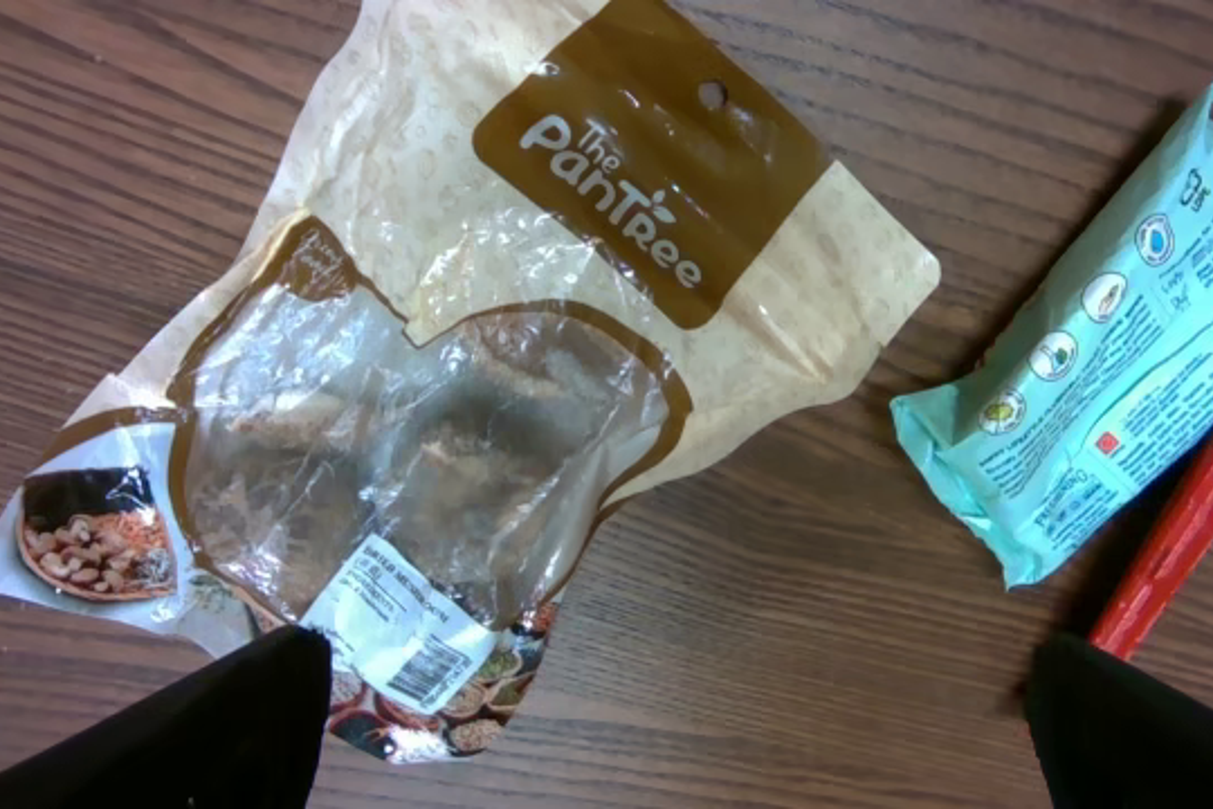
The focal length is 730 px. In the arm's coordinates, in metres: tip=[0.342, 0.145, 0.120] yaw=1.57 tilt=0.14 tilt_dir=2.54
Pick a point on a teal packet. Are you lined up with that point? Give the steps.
Teal packet: at (1117, 369)
Where the gripper would land: (655, 414)
Offset right in the picture ≈ 0.124 m
Offset up in the picture ≈ 0.011 m
Picture right, in the arm's axes = (cos(yaw), sin(yaw)) = (cos(1.57), sin(1.57)) = (0.001, 1.000)
Picture up, in the arm's axes = (-sin(yaw), cos(yaw)) = (-1.000, 0.001)
Move = offset right × picture right + offset up × picture up = 0.124 × (0.001, 1.000) + 0.011 × (-1.000, 0.001) = (-0.011, 0.124) m
New position = tip + move = (0.342, 0.145) + (-0.011, 0.124) = (0.331, 0.269) m
Distance to move = √((-0.011)² + 0.124²) = 0.124 m
Lined up (within 0.02 m)? 0.124 ≥ 0.02, so no
